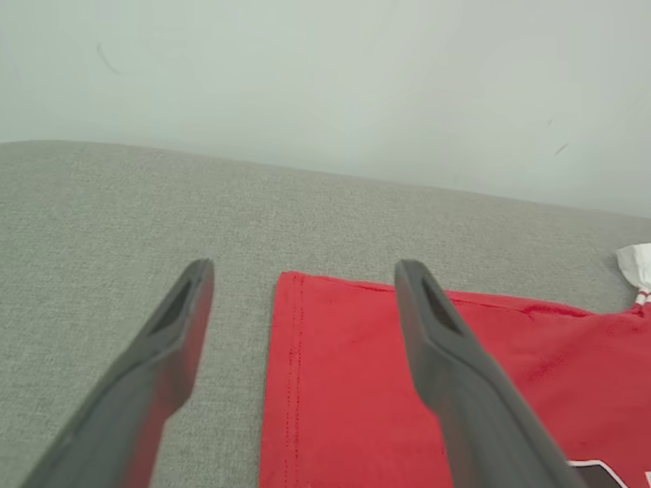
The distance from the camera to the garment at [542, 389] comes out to 256 millimeters.
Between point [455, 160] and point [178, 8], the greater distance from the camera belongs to point [455, 160].
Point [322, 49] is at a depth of 490 millimeters.
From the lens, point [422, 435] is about 227 millimeters away.
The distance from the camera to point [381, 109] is 538 millimeters.
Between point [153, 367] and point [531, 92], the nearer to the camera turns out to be point [153, 367].
